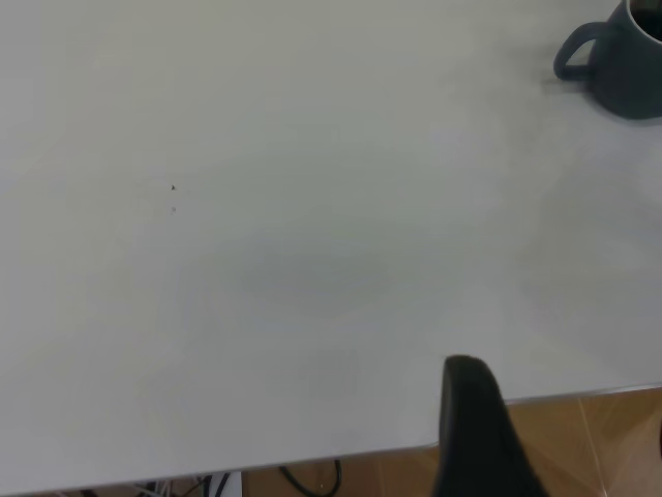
What is the distance between the camera and the point at (300,327) (centimetres)? Roughly is fine. -> 50
What is the distance between the camera and the point at (553,164) (centimetres)? Roughly is fine. -> 56
What is the distance between the camera and the point at (147,331) (centimetres)? Roughly is fine. -> 51
What is the distance between the camera and the point at (440,58) (centimetres)? Roughly is fine. -> 61
What is the distance between the camera and the point at (154,141) (centimetres)? Roughly is fine. -> 58
What is the distance between the camera and the point at (532,100) (centimetres)? Roughly is fine. -> 59
What's the depth to the point at (543,133) (centimetres)? Roughly is fine. -> 58
Taking depth into account, what's the distance between the point at (154,141) and the point at (440,58) (centimetres)? Roughly is fine. -> 28
